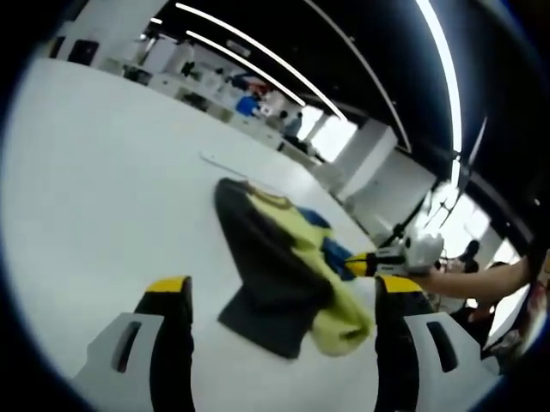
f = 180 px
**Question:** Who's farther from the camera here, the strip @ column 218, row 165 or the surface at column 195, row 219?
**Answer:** the strip @ column 218, row 165

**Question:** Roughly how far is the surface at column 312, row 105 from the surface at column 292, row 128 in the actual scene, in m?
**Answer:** 1.967 m

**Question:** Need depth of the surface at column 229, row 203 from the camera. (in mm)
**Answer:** 259 mm

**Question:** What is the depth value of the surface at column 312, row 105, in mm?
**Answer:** 5776 mm

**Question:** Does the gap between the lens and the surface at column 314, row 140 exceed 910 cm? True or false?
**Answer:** false

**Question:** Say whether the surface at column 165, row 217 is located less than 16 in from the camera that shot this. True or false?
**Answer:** true

